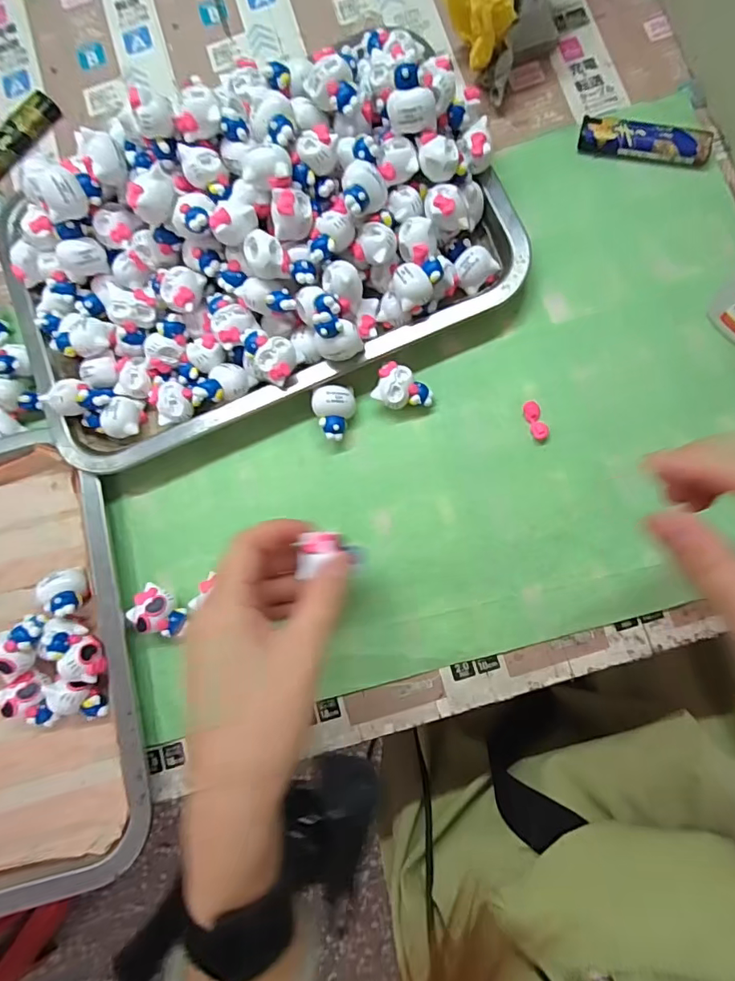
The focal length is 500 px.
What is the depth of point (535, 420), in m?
0.297
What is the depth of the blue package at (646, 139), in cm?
31.6
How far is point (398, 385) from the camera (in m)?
0.294
